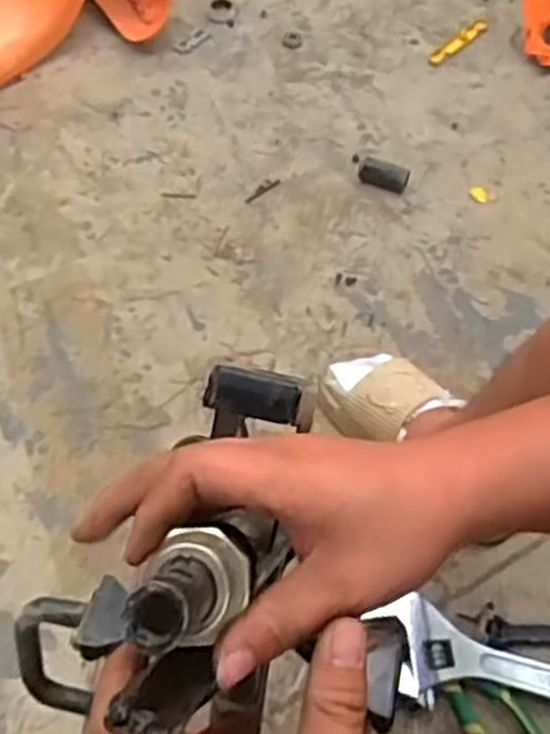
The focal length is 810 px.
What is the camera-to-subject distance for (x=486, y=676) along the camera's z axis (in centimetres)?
84.4

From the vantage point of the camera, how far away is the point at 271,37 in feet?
4.362

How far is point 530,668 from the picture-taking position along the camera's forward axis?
849 millimetres

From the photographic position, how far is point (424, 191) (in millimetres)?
1173

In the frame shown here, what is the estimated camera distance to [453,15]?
1356mm

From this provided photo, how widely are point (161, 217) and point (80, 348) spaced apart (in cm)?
23.2

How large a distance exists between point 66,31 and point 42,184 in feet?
1.032

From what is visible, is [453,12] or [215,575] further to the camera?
[453,12]

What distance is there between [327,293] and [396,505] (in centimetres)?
77.0

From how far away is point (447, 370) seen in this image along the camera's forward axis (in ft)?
3.392

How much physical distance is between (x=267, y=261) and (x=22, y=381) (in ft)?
1.143

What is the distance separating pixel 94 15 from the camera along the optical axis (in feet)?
4.470

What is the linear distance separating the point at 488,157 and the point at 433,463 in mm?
951

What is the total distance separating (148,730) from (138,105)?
1118 mm

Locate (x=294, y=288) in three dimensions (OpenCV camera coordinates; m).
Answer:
(0.028, -0.108, 1.107)

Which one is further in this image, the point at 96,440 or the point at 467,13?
the point at 467,13

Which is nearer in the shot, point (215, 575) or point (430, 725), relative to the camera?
point (215, 575)

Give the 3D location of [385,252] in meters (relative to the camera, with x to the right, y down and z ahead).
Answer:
(0.155, -0.160, 1.122)

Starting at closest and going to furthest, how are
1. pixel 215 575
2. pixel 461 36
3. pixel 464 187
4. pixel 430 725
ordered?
pixel 215 575 → pixel 430 725 → pixel 464 187 → pixel 461 36

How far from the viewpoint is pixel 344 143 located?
1.228m

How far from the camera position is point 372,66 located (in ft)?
4.275

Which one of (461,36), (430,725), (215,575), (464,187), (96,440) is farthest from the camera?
(461,36)

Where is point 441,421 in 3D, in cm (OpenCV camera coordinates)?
(18.4, 5.8, 90.1)
